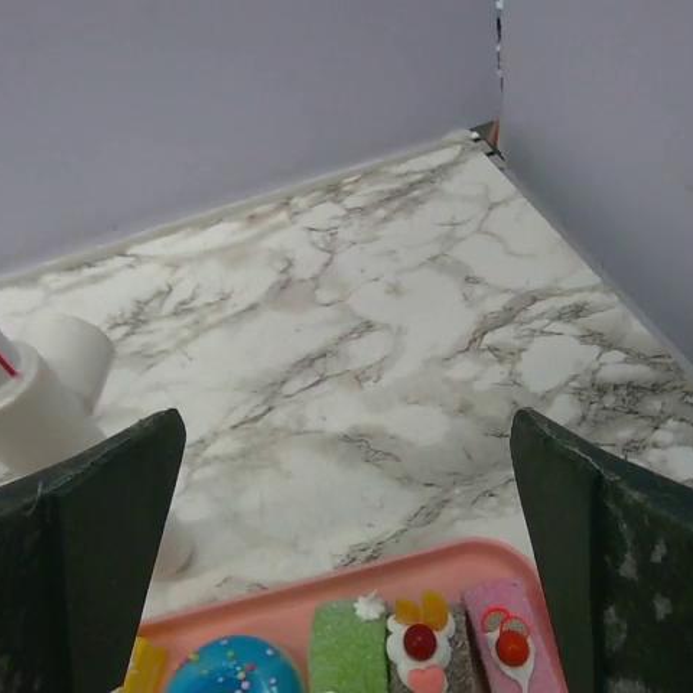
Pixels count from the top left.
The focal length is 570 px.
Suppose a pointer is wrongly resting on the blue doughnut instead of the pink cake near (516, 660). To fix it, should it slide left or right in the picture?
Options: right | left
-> right
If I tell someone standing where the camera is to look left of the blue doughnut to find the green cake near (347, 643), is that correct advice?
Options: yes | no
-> no
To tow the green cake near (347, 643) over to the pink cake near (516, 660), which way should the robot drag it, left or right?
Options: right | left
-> right
